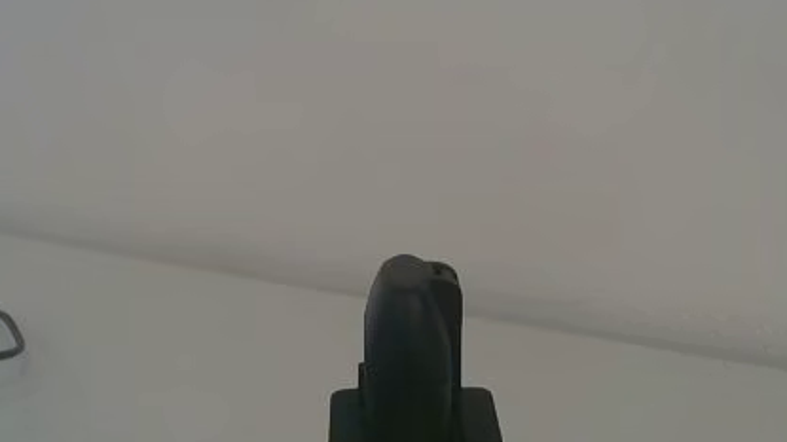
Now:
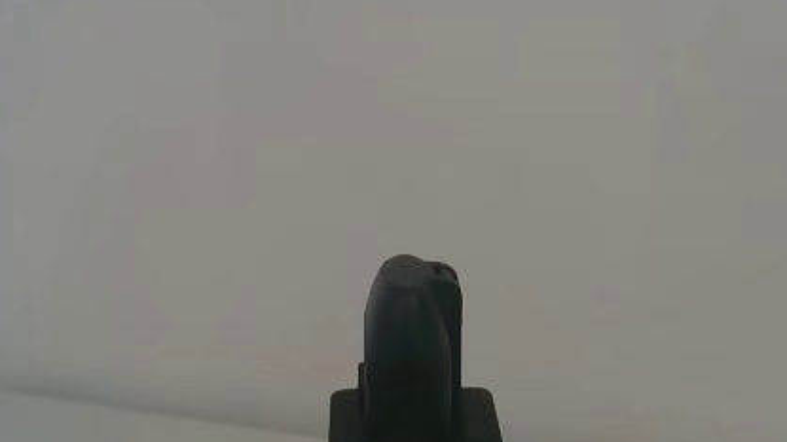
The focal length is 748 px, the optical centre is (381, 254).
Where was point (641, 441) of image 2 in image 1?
[530, 293]
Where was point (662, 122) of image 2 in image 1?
out of view
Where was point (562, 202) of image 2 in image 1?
[486, 55]
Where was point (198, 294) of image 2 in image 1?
[107, 122]
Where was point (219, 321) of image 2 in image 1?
[127, 151]
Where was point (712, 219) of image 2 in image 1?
[622, 85]
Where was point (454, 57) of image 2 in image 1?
out of view
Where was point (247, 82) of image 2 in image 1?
out of view
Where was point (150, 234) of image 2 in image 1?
[60, 52]
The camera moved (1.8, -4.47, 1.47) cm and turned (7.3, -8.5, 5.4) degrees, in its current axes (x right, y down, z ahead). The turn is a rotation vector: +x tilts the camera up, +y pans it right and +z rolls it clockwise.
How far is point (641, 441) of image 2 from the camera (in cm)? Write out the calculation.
In image 1: (530, 293)
Lens distortion: small
Without the rotation = (530, 293) rotated by (-7.3, 8.5, -5.4) degrees = (661, 373)
Disparity in y = 373 - 441 = -68 px
Pixels from centre = 373 - 254 = 119 px
Depth = (focal length * move down - pixels from centre * move ahead) / disparity = (748 * (-4.47) - 119 * 1.47) / (-68) = (-3343.56 - 174.93) / (-68) = -3518.49 / (-68) = 51.7 cm
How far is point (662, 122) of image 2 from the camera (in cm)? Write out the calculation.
In image 1: out of view, so can't triangulate
Depth ~ 44.0 cm
